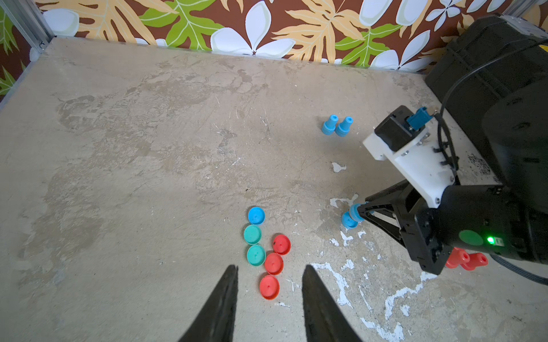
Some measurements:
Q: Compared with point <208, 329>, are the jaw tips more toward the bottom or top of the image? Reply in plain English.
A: The jaw tips are closer to the top edge than point <208, 329>.
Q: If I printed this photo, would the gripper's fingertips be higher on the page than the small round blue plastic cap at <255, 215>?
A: No.
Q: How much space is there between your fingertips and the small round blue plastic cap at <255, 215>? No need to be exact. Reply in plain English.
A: Roughly 20 cm.
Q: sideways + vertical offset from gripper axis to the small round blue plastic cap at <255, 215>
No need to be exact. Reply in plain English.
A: The gripper should go 2 cm left and 11 cm down.
